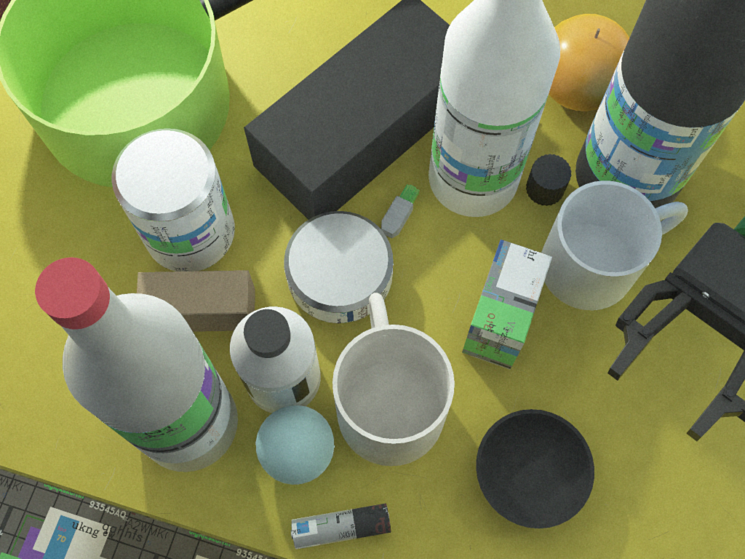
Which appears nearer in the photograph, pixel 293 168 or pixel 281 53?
pixel 293 168

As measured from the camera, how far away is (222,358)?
0.732 meters

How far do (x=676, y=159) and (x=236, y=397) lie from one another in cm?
37.2

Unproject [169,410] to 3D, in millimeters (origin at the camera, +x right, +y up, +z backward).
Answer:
(-117, -75, -540)

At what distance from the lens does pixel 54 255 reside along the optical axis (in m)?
0.762

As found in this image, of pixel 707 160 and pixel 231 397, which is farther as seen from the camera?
pixel 707 160

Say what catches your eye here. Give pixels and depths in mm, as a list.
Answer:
- battery (340, 526): 667 mm
- box (507, 304): 671 mm

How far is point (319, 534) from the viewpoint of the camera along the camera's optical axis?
26.22 inches

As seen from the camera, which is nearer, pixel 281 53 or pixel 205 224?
pixel 205 224

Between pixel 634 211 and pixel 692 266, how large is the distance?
12.3 cm

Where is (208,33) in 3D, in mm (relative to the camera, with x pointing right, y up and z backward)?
(-138, 207, -788)

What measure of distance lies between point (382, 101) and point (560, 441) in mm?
295

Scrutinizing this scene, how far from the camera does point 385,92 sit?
739 mm

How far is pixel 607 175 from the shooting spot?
28.58 inches

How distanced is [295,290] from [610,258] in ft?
0.840

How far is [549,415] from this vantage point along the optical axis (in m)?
0.693

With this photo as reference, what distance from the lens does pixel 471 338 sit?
0.692 m

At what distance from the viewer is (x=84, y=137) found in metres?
0.699
